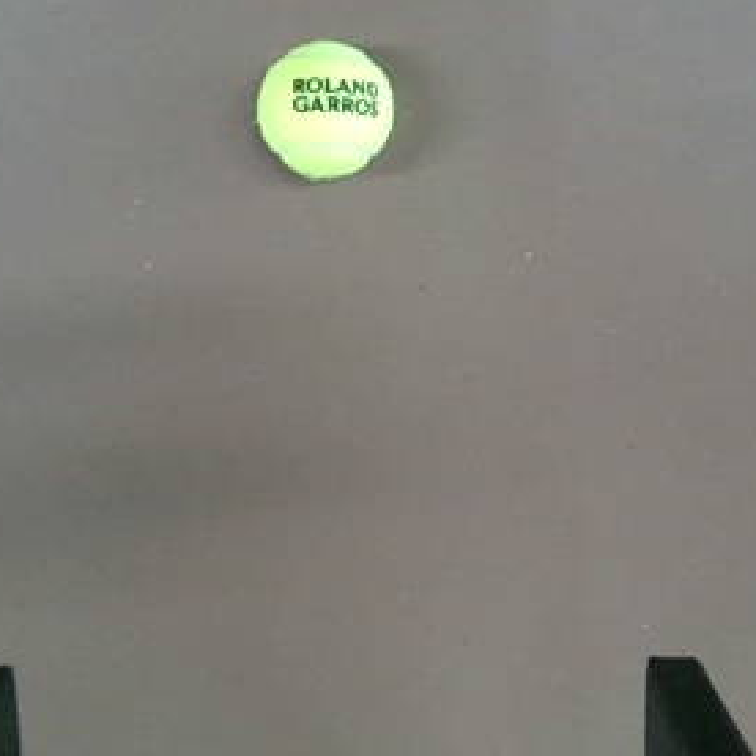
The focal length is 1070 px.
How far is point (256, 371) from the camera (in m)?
0.606
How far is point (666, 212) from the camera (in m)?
0.575
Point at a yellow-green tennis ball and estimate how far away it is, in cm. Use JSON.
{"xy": [330, 113], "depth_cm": 51.4}
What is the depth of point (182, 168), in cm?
58.4
